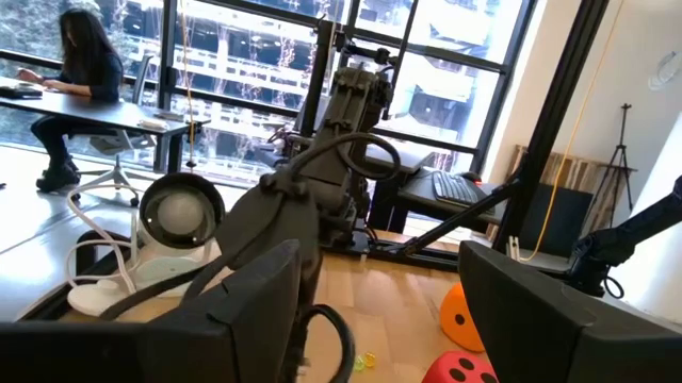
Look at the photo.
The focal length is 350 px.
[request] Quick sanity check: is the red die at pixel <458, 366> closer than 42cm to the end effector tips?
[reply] Yep
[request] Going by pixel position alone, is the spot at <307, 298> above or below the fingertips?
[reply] Below
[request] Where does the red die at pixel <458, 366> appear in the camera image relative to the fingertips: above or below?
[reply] Below
